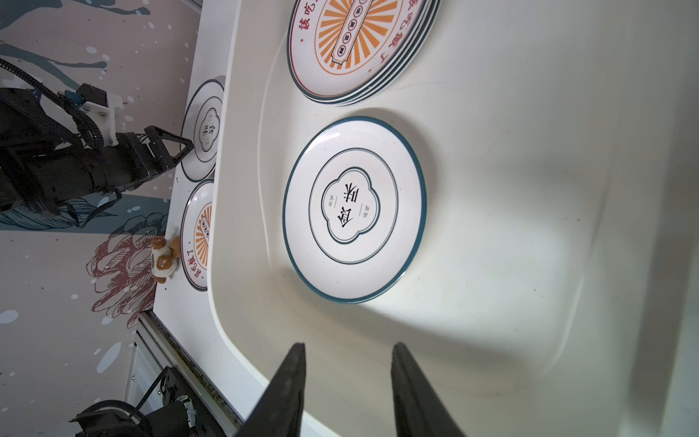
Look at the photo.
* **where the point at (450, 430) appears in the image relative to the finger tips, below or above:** below
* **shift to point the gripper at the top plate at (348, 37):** right: 0.2 in / up: 5.0 in
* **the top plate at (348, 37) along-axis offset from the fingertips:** 10.0 in
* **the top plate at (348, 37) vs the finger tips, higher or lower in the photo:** higher
